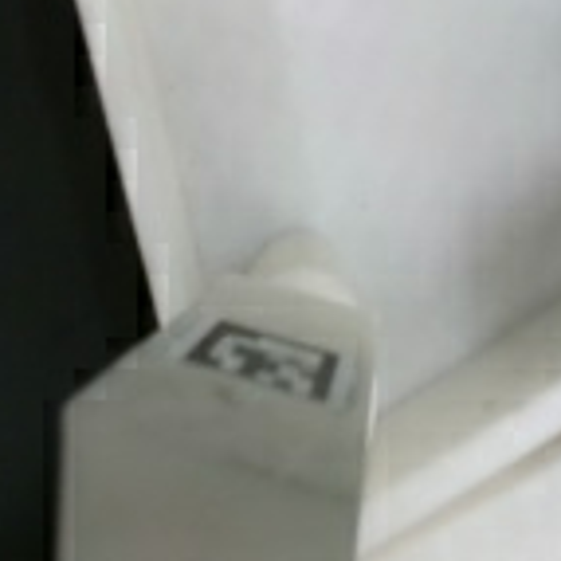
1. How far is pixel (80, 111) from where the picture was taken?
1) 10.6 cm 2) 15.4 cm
2) 15.4 cm
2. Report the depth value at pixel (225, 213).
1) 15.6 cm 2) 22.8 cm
1) 15.6 cm
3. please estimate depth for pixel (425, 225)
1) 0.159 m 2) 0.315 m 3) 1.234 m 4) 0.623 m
1) 0.159 m
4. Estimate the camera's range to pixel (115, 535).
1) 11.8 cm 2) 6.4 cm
2) 6.4 cm
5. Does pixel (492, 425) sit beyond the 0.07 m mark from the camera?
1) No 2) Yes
2) Yes
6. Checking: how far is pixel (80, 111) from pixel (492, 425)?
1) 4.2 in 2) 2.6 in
1) 4.2 in
